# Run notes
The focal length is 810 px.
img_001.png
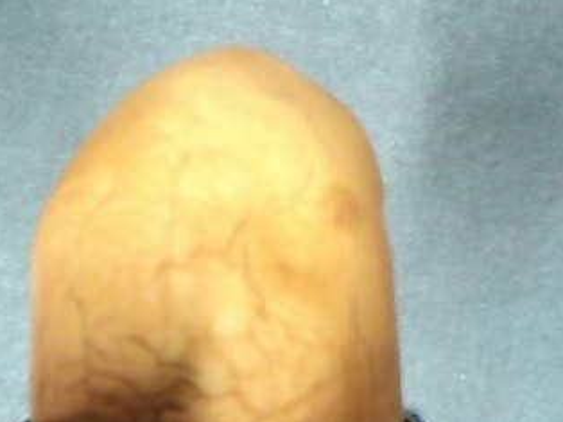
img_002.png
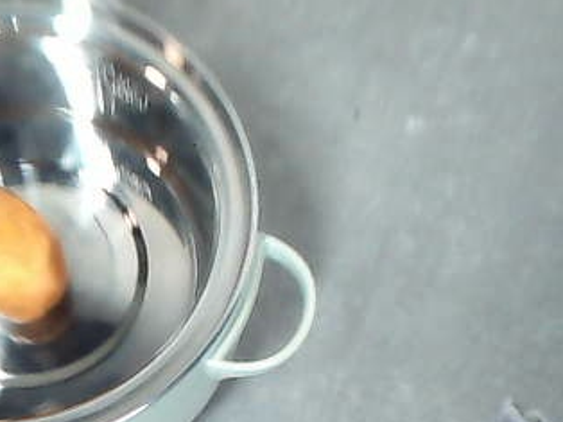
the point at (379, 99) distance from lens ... 0.594 meters
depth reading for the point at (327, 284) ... 0.525 meters
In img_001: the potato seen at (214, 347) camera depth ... 0.090 meters
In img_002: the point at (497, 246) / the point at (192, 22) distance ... 0.269 meters
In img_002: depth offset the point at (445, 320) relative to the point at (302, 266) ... 0.131 meters
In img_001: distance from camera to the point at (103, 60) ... 0.329 meters
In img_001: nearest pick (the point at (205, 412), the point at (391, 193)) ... The point at (205, 412)
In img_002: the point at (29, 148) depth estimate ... 0.469 meters
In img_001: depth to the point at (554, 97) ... 0.313 meters
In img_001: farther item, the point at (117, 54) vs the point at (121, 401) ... The point at (117, 54)
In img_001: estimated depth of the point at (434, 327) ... 0.304 meters
